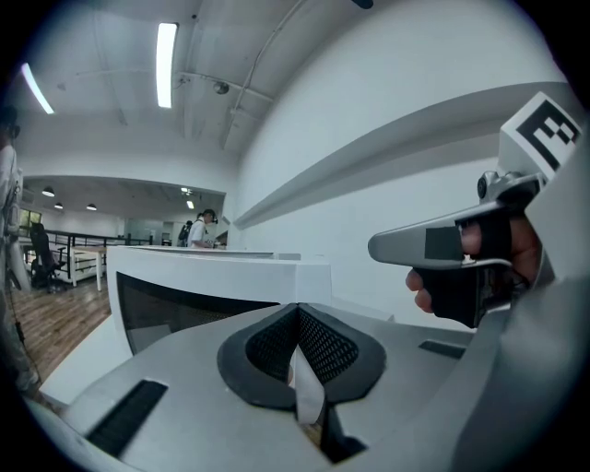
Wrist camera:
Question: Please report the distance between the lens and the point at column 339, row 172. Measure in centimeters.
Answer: Around 76.6 cm.

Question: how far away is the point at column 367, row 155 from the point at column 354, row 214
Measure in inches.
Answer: That's roughly 12.0 in.

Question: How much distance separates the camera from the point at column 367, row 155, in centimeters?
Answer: That's 58.9 cm.

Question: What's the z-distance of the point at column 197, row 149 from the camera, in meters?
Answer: Roughly 2.219 m from the viewpoint.

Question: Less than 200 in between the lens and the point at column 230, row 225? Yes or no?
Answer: Yes

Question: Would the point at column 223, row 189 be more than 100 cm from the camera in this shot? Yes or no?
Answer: Yes

